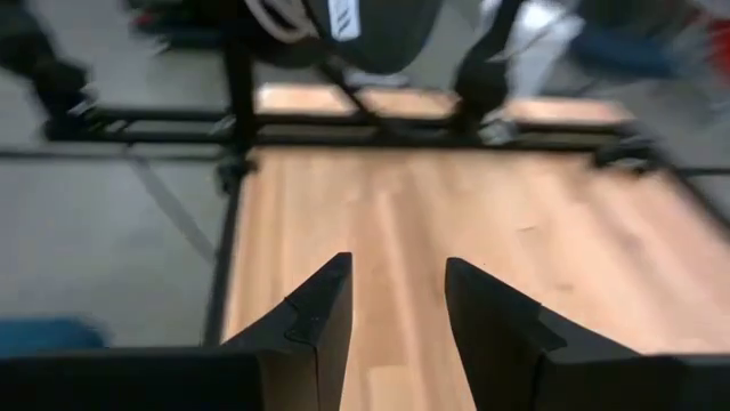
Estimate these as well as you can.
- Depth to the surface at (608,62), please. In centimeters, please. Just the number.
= 174.6
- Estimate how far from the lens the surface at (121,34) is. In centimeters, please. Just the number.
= 223.9
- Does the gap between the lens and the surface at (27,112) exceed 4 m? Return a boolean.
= false
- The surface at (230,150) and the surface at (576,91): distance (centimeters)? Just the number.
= 222.1
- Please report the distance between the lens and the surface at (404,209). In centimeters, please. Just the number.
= 51.7
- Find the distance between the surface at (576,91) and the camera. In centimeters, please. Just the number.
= 214.4
